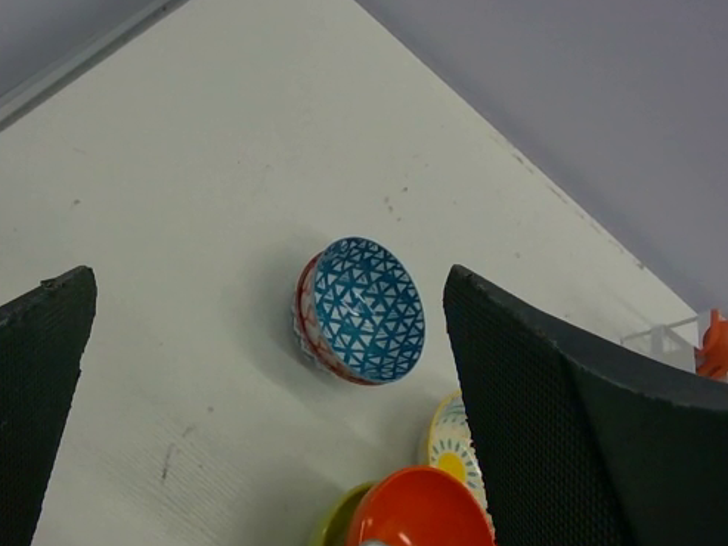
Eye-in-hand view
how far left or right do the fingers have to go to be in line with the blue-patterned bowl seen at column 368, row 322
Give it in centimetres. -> right by 7.4 centimetres
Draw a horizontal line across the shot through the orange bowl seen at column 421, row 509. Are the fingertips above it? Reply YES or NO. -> YES
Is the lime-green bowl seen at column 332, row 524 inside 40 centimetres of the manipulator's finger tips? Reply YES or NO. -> YES
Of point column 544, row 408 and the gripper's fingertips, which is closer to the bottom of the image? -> point column 544, row 408
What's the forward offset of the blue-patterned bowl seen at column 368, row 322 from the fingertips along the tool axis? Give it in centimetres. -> 18.4 centimetres
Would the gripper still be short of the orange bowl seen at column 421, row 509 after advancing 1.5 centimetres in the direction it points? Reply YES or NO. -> YES
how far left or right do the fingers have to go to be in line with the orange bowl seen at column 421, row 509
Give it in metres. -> right by 0.098 metres
